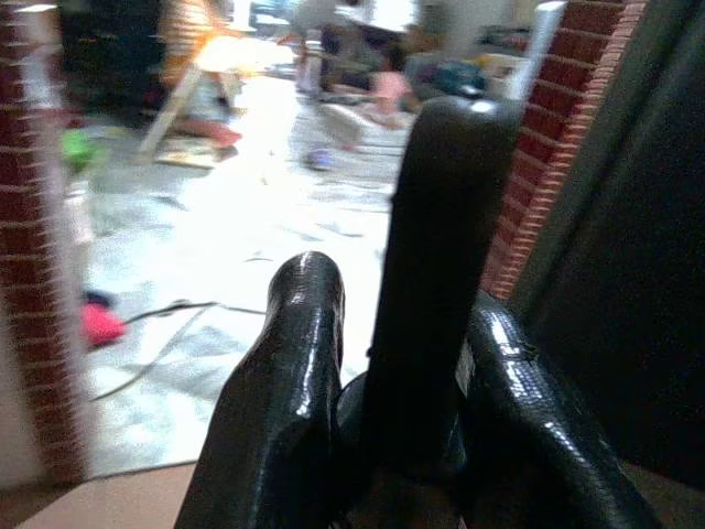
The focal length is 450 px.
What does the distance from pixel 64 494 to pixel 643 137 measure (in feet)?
4.459

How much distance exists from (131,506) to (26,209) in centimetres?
62.2

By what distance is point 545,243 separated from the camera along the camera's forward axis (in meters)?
1.031

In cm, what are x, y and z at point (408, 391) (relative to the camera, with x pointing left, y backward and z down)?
(-0.8, -6.4, 1.9)

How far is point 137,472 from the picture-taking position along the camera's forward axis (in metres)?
0.939

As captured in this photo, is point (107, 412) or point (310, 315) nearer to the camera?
point (310, 315)

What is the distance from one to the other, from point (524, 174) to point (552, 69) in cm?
22.3

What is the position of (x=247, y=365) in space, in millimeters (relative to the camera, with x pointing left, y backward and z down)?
(16, -66, 15)

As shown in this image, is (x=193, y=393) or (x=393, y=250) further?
(x=193, y=393)

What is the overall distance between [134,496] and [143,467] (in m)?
0.062

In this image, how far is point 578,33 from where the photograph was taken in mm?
892

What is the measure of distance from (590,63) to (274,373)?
102.2cm

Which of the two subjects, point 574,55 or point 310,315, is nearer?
point 310,315

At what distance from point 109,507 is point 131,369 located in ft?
1.191

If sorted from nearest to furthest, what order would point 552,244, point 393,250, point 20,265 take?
point 393,250 → point 20,265 → point 552,244

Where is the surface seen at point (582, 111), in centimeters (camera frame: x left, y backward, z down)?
(-45.4, -88.8, -29.9)

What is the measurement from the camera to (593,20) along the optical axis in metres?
0.866

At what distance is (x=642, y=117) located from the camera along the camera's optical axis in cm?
89.8

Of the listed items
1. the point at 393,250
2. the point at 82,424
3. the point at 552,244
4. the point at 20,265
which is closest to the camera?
the point at 393,250

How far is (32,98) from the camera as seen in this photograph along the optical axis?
1.811 feet

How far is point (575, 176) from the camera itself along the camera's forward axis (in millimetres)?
956

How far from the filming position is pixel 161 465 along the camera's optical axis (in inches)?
37.85

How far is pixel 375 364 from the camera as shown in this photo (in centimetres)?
6.7
